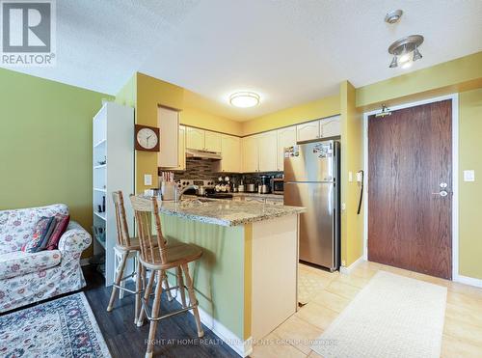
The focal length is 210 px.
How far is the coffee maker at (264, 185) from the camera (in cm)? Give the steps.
Edge pixels: (264, 174), (264, 194)
Physical span ≈ 38.7 cm
Apparent span = 194 - 174 = 20 px
Distance = focal length * physical span / apparent span = 210 * 38.7 / 20 = 406.4 cm
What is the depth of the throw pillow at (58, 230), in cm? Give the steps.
Edge pixels: (65, 214), (51, 250)
Physical span ≈ 41.3 cm
Apparent span = sqrt((65 - 51)^2 + (250 - 214)^2) = 39 px
Distance = focal length * physical span / apparent span = 210 * 41.3 / 39 = 222.4 cm
